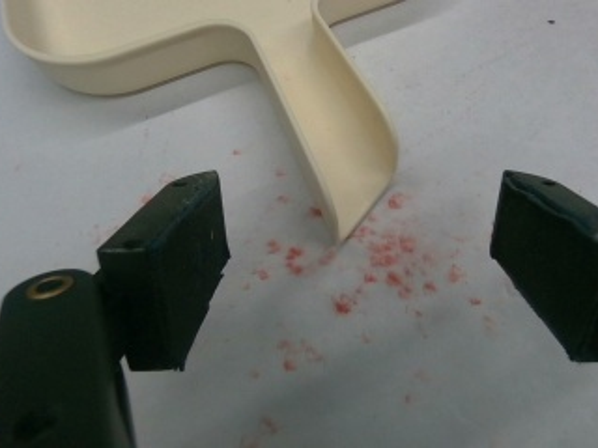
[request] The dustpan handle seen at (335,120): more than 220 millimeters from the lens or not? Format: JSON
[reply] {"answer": false}
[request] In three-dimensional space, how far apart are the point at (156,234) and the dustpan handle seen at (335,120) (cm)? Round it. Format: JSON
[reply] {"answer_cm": 9}
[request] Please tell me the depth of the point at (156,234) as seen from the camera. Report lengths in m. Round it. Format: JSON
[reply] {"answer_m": 0.08}
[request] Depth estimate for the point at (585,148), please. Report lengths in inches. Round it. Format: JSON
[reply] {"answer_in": 5}
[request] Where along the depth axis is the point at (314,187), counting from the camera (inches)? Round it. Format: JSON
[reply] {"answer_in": 5}
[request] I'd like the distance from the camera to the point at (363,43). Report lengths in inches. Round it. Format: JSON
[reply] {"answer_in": 6}
